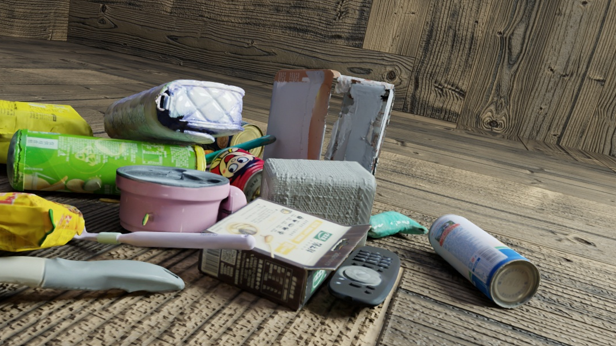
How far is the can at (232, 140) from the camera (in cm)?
91.2
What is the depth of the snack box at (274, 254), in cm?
49.1
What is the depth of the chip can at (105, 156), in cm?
62.6
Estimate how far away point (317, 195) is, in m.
0.563
